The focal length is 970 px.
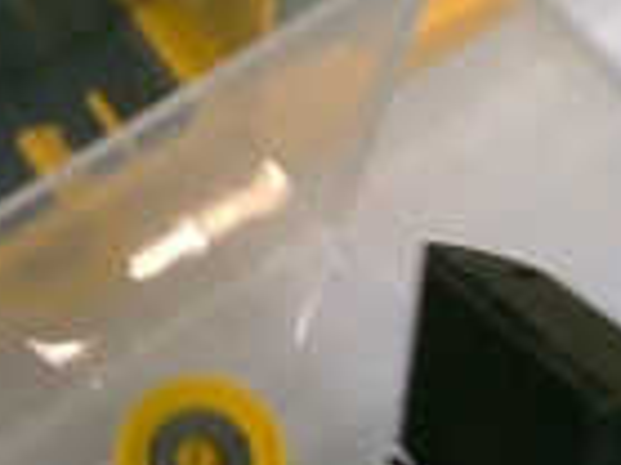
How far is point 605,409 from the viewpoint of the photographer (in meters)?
0.077

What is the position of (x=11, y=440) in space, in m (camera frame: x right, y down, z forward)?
(-0.061, 0.042, 0.189)

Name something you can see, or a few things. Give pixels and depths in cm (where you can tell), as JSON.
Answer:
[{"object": "yellow washer", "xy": [198, 462], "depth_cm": 17.1}, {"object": "clear drawer", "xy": [395, 342]}]

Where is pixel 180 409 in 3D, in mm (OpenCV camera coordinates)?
(-23, 32, 172)

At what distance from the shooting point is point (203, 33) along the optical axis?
0.646 ft

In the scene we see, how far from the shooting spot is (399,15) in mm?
130

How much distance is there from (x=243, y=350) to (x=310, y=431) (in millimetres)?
21

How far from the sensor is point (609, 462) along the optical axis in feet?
0.252

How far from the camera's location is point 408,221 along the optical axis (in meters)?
0.220

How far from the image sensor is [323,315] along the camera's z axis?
0.682ft

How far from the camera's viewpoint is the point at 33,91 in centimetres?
20.7

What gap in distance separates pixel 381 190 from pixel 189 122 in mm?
110

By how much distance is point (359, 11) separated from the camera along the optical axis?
0.123m
